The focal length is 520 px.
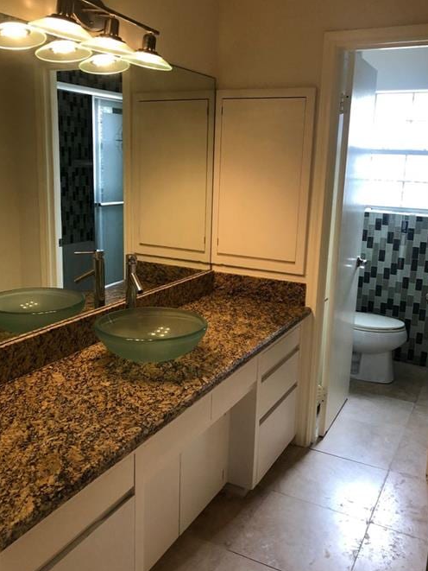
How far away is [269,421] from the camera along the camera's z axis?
250cm

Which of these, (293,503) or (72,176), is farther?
(293,503)

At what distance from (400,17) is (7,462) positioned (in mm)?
2299

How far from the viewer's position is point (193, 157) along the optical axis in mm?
2692

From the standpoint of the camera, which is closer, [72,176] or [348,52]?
[72,176]

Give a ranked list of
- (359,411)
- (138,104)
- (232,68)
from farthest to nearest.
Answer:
(359,411), (232,68), (138,104)

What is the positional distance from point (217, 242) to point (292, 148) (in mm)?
652

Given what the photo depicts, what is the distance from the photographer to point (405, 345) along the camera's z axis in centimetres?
424

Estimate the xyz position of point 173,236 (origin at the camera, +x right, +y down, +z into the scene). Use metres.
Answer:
(-0.21, -0.25, 2.64)

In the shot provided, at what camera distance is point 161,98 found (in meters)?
2.40

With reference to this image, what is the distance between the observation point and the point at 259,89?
2612 mm

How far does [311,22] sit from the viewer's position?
244 cm

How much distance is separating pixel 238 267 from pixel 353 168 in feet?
2.76

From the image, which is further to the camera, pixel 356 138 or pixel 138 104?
pixel 356 138

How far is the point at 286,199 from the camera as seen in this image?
265 cm

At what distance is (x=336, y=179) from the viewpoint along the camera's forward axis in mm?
2689

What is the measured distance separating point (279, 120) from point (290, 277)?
798 mm

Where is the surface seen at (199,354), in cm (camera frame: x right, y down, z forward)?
(-5, 26, 201)

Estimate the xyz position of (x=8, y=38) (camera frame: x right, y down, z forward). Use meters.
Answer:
(-0.62, -0.75, 1.57)

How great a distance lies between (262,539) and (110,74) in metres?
2.00

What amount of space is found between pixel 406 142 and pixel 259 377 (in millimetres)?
2769

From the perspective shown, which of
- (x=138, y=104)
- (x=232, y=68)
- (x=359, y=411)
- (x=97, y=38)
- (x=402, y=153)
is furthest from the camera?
(x=402, y=153)

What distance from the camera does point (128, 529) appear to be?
4.81 ft
